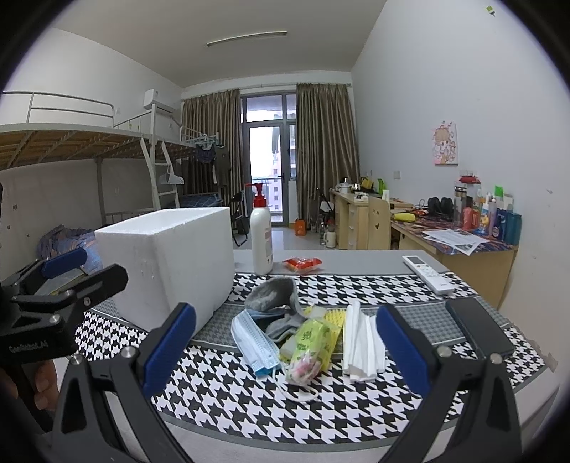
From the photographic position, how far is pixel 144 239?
0.704 ft

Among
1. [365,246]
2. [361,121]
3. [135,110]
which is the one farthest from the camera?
[361,121]

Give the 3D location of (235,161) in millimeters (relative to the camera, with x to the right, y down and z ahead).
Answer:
(-912, -1478, 3723)

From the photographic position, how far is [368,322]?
0.928ft

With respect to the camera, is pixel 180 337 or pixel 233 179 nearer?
pixel 180 337

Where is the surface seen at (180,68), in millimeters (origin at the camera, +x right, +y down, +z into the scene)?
(-1854, -3057, 2572)

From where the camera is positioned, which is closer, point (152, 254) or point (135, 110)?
point (152, 254)

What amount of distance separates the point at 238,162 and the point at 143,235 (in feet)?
12.665

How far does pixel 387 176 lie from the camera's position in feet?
7.690

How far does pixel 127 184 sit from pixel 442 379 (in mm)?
3421

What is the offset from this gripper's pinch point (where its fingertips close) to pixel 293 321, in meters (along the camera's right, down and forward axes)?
(0.009, 0.068, 0.146)

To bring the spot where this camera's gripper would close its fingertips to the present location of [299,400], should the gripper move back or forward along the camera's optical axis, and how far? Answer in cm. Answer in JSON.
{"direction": "forward", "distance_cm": 5.2}

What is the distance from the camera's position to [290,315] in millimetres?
315

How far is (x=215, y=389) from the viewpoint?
191mm

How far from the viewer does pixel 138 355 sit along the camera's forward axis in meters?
0.061

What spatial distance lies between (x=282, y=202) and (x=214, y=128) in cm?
194.7

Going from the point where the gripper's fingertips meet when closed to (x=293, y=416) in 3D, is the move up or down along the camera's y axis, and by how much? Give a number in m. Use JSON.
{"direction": "down", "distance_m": 0.132}

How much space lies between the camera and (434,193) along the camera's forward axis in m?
1.373

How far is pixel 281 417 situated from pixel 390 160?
260.2 cm

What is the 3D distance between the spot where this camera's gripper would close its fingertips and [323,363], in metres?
0.135

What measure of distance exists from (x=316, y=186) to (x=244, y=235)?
1503mm

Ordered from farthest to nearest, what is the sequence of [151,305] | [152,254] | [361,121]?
[361,121] > [151,305] > [152,254]

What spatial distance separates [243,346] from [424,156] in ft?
6.202

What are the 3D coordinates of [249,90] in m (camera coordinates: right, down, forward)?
(-0.686, -2.906, 3.416)

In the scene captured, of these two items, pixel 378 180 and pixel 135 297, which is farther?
pixel 378 180

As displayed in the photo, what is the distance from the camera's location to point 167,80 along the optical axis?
9.261 feet

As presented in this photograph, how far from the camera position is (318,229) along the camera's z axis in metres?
3.504
